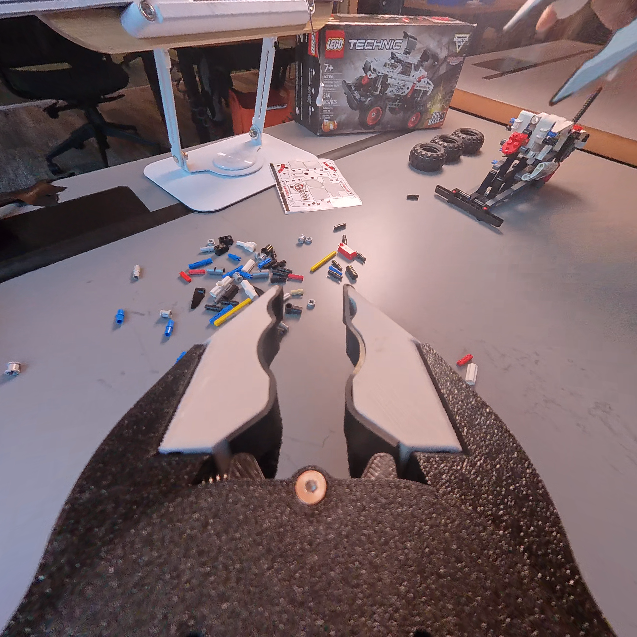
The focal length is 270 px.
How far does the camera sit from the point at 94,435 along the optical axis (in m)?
0.177

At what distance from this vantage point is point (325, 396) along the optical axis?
201mm

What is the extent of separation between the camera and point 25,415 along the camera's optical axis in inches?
7.19

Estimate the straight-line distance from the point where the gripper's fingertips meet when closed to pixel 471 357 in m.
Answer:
0.152

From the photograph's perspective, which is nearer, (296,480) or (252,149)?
(296,480)

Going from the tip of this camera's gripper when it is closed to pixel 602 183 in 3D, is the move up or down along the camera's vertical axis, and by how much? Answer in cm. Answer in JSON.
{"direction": "up", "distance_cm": 20.1}

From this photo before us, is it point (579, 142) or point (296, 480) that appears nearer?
point (296, 480)

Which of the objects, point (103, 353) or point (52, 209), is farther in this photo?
point (52, 209)

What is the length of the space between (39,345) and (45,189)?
26.4cm

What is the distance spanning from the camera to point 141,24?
216mm

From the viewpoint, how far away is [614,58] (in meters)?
0.221

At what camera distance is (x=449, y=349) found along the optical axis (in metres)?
0.230

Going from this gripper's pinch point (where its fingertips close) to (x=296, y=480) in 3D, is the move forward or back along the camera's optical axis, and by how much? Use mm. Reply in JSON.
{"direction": "back", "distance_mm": 97}

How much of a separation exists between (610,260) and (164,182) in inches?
22.35

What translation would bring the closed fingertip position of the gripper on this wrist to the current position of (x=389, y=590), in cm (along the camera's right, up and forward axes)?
(1.1, -5.5, -11.2)

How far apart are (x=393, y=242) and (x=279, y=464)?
0.260 m

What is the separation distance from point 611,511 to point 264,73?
0.557m

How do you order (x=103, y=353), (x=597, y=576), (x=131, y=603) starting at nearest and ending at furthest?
(x=131, y=603)
(x=597, y=576)
(x=103, y=353)

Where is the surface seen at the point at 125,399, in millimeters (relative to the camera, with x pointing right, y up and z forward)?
(-139, -58, 192)

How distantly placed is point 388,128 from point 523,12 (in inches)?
11.18

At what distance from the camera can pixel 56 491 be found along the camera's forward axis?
158 millimetres

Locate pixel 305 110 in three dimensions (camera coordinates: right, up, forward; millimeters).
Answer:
(-25, 384, 495)

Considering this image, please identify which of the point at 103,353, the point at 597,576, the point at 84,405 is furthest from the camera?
the point at 103,353

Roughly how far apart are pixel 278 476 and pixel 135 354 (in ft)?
0.485

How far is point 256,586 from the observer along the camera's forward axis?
0.133 feet

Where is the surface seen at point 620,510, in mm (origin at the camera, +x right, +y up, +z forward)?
(186, -118, 165)

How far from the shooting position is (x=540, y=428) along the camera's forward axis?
193 millimetres
